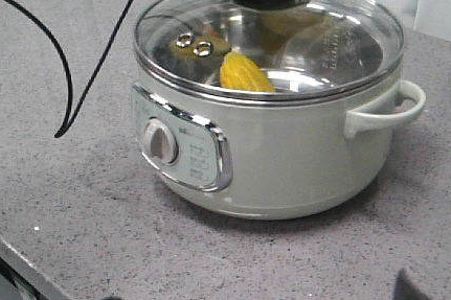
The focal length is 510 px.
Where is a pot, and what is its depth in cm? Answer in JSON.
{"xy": [289, 152], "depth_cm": 39.7}
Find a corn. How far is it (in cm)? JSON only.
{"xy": [240, 73], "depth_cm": 49.6}
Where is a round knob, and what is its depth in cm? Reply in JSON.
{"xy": [159, 143], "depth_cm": 42.0}
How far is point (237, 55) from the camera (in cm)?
52.6
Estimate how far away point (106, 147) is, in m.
0.561
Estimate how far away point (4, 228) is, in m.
0.466
